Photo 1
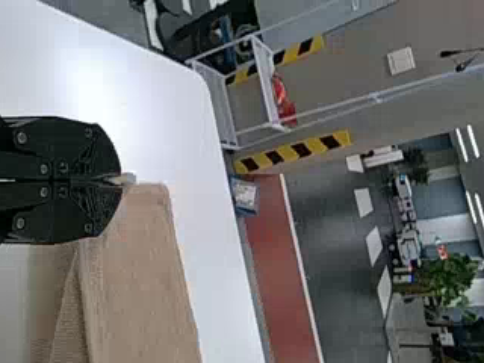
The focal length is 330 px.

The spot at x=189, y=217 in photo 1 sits 18.4 inches from the camera.
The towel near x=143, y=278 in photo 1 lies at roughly 14.1 inches from the camera.
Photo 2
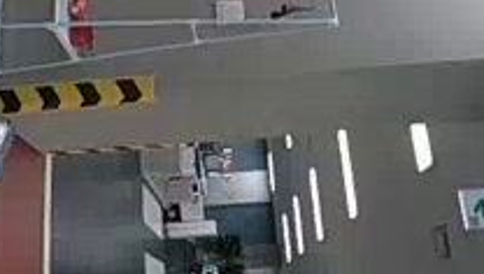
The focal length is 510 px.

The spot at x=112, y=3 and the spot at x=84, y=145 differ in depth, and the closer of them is the spot at x=112, y=3.
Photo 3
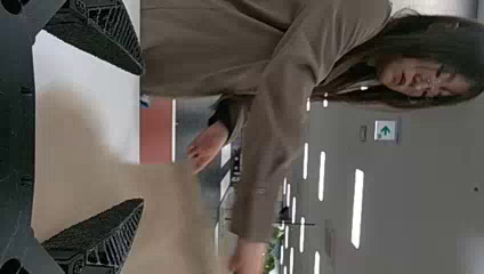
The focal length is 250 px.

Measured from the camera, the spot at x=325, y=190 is 243.3 inches away.
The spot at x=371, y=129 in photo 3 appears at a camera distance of 144.5 inches.
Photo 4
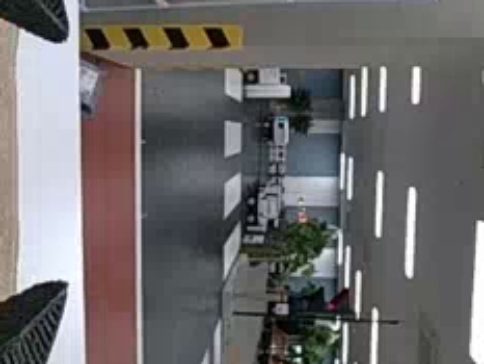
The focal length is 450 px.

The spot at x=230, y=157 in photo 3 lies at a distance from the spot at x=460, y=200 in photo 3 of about 276.3 inches.
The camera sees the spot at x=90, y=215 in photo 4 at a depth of 99.5 inches.
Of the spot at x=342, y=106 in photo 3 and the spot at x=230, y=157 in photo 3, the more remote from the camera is the spot at x=230, y=157 in photo 3.
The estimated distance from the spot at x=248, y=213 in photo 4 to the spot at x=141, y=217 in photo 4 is 257.9 inches.
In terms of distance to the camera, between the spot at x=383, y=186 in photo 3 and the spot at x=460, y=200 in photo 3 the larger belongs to the spot at x=383, y=186 in photo 3.
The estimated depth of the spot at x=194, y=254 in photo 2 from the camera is 458.4 inches.
